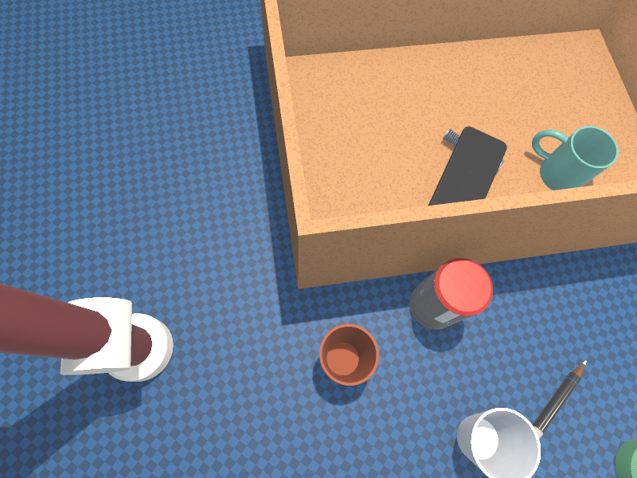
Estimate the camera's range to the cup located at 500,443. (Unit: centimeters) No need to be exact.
Estimated at 54cm.
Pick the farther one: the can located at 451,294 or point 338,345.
Point 338,345, I'd say.
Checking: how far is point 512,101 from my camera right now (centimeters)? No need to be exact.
72cm, roughly.
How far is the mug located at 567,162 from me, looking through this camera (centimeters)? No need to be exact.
The mug located at 567,162 sits about 61cm away.
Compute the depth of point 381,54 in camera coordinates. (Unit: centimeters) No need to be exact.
Its depth is about 74cm.
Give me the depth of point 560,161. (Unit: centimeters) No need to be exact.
About 63cm from the camera.
